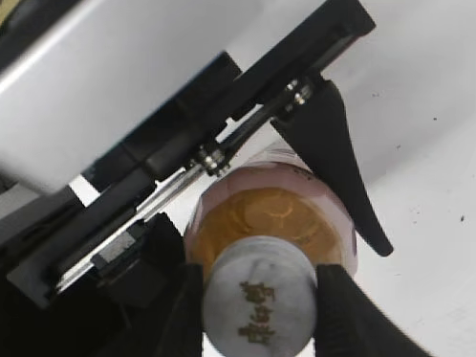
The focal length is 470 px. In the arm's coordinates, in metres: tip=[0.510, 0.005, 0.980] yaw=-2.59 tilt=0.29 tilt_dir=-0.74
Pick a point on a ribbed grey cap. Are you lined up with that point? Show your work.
Ribbed grey cap: at (259, 315)
Spot straight below the gripper: (261, 300)
Gap right in the image ≈ -0.001 m
Gap up in the image ≈ -0.002 m
Image right, in the arm's axes = (cos(yaw), sin(yaw)) = (cos(-2.59), sin(-2.59)) = (-0.852, -0.524)
Image up, in the arm's axes = (-sin(yaw), cos(yaw)) = (0.524, -0.852)
Move = gap right × image right + gap up × image up = -0.001 × (-0.852, -0.524) + (-0.002) × (0.524, -0.852) = (0.000, 0.002) m
Target = tip + move = (0.510, 0.005) + (0.000, 0.002) = (0.510, 0.007) m
Distance to move = √(0.000² + 0.002²) = 0.002 m
Lined up (within 0.02 m)? 0.002 < 0.02, so yes
